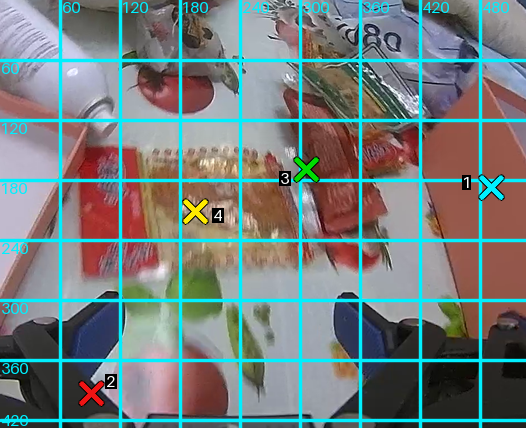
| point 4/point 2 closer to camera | Point 2. |
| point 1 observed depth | 33.0 cm. |
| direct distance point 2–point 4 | 22.6 cm. |
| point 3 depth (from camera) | 35.8 cm. |
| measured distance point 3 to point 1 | 16.6 cm. |
